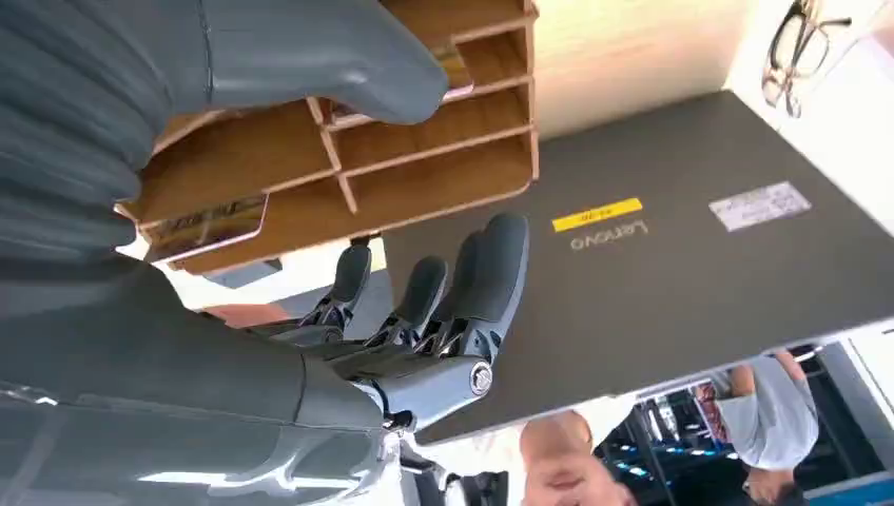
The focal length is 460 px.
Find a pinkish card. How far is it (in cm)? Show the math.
Pixel: (205, 226)
Opposite edges: (148, 247), (262, 213)
Apparent size = sqrt((262 - 148)^2 + (247 - 213)^2) = 119 px
Actual size ≈ 5.3 cm
Distance from the camera = focal length * actual size / apparent size = 460 * 5.3 / 119 = 20.5 cm
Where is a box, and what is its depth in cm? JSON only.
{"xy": [443, 174], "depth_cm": 24.5}
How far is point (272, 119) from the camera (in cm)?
23.7
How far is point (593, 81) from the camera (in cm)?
38.7
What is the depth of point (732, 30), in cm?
37.5
